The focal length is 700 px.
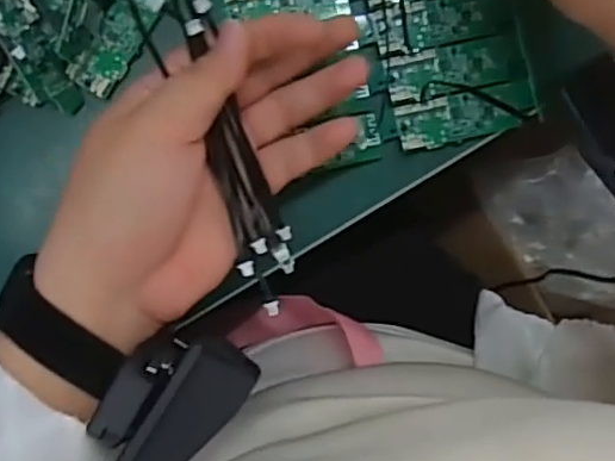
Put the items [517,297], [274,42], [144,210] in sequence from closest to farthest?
[144,210] < [274,42] < [517,297]

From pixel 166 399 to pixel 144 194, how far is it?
0.074 metres

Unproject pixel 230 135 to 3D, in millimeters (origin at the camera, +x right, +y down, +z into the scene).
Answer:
(-33, -41, 293)

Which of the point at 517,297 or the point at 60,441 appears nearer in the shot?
the point at 60,441

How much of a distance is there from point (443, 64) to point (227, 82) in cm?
12.6

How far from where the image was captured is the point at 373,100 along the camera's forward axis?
0.342m

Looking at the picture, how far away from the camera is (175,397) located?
255 millimetres

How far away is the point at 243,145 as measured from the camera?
0.974 feet

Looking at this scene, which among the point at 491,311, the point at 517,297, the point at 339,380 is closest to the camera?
the point at 339,380

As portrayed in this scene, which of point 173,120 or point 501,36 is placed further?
point 501,36

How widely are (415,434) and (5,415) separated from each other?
0.498 ft

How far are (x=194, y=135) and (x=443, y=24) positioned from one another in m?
0.153

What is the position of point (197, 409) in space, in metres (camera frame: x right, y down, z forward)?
(-0.041, 0.065, 0.262)

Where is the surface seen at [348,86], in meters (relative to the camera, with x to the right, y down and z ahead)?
(0.017, -0.061, 0.293)

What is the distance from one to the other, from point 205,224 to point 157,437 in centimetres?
8.2

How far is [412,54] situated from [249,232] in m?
0.127

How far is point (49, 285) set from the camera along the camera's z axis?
0.258 metres

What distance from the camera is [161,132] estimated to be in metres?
0.252

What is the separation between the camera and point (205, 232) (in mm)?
283

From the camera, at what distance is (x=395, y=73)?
0.343m

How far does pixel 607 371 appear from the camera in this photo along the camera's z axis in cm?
37.6

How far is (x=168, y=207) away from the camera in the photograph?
25.8 centimetres
